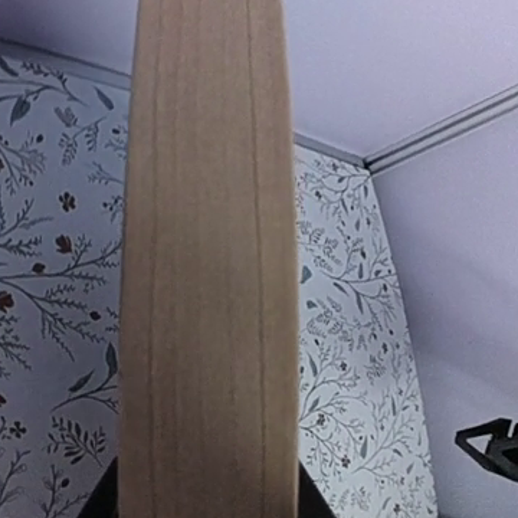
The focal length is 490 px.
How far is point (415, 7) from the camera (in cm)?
48.3
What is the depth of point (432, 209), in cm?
82.1
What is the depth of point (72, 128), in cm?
44.3
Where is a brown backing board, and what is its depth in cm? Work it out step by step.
Position in the image: (210, 264)
Opposite edges: (125, 235), (295, 235)
Span in the image = 295 - 125 = 170 px
Actual span ≈ 2.5 cm
Depth = focal length * actual span / span in the image = 490 * 2.5 / 170 = 7.2 cm
